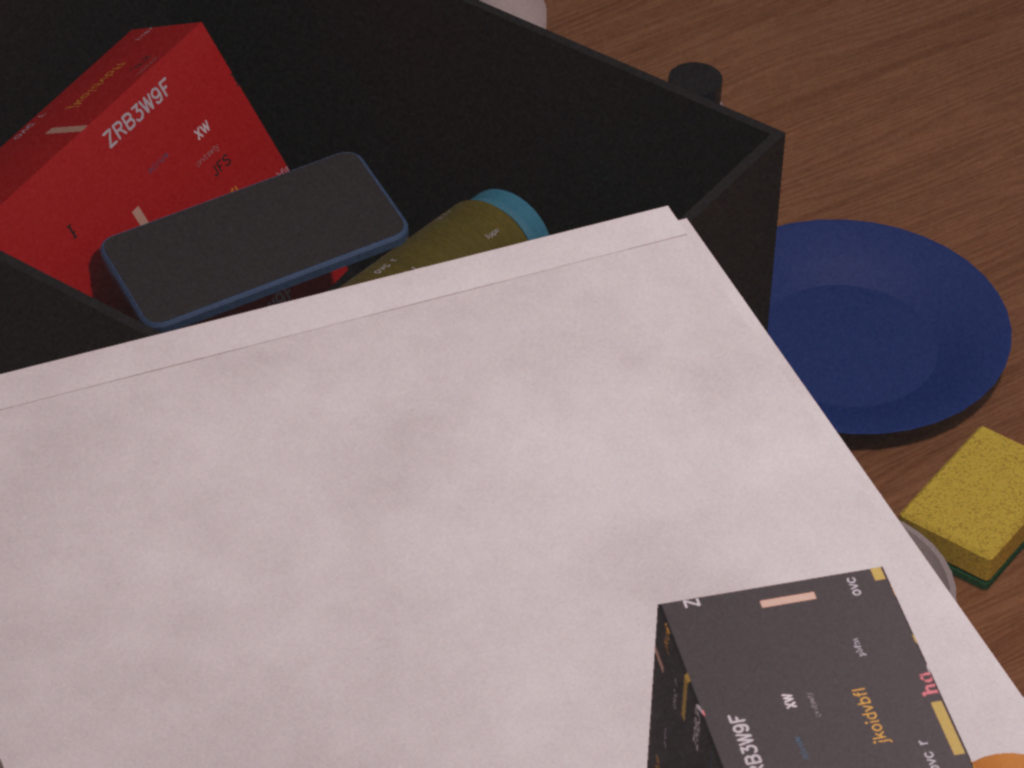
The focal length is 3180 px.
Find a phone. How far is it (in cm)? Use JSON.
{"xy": [253, 242], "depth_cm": 159.6}
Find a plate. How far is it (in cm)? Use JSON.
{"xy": [884, 324], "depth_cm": 178.1}
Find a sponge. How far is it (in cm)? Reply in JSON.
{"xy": [975, 508], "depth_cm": 164.4}
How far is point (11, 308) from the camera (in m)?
1.50
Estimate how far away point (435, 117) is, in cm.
169.9
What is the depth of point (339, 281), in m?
1.80
